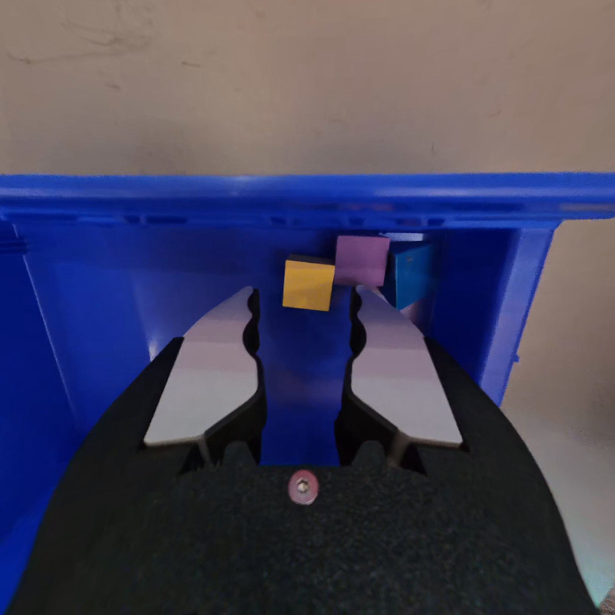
**Question:** From the camera, how far is point (x=371, y=23)? (Unit: mm) Answer in JSON.
**Answer:** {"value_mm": 122}

**Question:** Find the real distance, not the image one, between point (x=15, y=132) and point (x=418, y=134). (Unit: mm) Answer in JSON.
**Answer:** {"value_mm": 223}

**Question:** Tell me if point (x=461, y=480) is nearer to the camera than 92 mm. Answer in JSON.
**Answer:** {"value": true}

**Question:** Which of these is closer to the viewer: point (x=129, y=99) or point (x=281, y=437)? Answer in JSON.
**Answer:** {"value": "point (x=129, y=99)"}

**Question:** Quick check: how far is point (x=461, y=480) from point (x=129, y=99)? (Unit: mm) Answer in JSON.
**Answer:** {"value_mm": 211}

**Question:** Camera-to-point (x=15, y=132) range? (Unit: mm) Answer in JSON.
**Answer:** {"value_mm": 145}

**Question:** Which has the larger distance to the camera, point (x=418, y=134) or point (x=42, y=298)? Answer in JSON.
**Answer:** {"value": "point (x=42, y=298)"}

